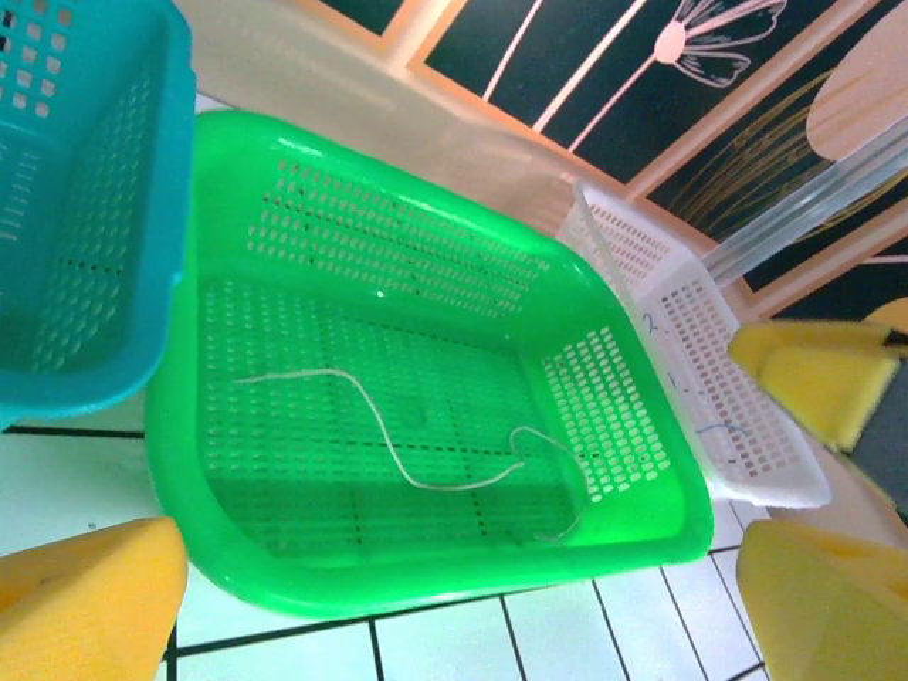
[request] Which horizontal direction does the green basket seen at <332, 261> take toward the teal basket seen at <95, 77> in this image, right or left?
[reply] Left.
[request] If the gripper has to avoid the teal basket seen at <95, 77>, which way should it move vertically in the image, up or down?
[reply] Down.
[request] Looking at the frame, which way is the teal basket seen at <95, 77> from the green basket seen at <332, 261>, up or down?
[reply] Up.
